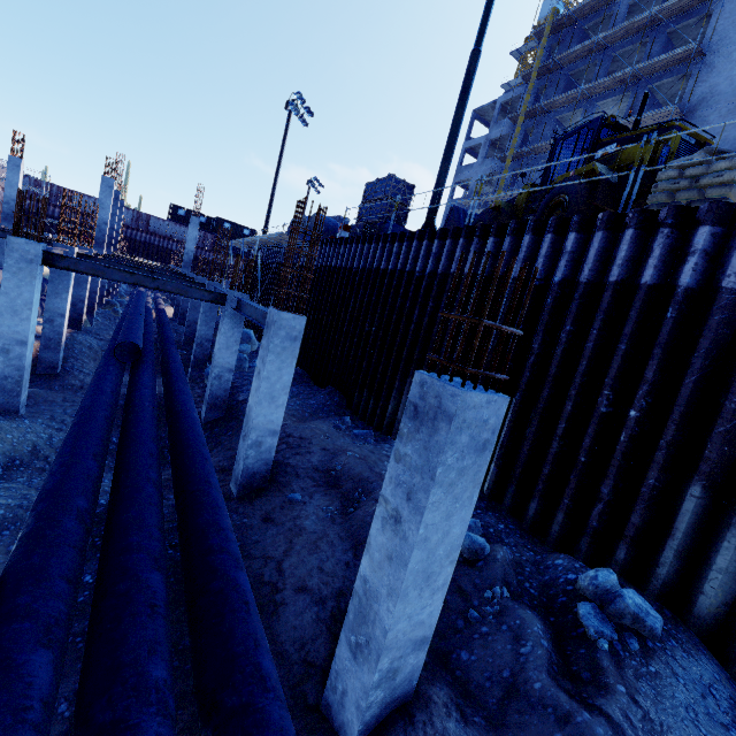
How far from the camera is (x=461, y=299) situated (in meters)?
3.14

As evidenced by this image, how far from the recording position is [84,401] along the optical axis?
773cm

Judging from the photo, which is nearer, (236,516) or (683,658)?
(683,658)

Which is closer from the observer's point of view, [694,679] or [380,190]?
[694,679]

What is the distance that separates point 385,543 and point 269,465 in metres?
4.97

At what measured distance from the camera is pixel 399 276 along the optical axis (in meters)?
11.7

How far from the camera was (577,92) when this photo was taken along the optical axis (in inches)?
1271

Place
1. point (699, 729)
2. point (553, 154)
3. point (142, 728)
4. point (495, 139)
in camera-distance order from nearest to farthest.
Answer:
point (142, 728) → point (699, 729) → point (553, 154) → point (495, 139)

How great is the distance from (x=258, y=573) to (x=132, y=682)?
2.92 meters

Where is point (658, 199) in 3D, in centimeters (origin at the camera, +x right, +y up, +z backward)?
(542, 314, -686)

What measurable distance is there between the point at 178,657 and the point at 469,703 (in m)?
3.53

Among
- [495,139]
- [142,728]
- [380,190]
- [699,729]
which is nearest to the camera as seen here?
[142,728]

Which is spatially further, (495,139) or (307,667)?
(495,139)

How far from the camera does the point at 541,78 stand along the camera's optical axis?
37.0 m

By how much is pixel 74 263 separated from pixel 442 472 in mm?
10977

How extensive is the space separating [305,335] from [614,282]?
13339 millimetres

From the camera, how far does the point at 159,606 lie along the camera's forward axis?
3.61 m

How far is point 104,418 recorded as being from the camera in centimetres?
716

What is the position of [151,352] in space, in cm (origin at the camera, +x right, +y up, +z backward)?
(-765, 55, -1298)

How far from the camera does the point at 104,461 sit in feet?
19.7

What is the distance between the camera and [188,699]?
4.14 m

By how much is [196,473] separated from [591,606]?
233 inches

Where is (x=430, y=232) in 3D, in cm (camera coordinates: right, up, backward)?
(181, 391, -1065)
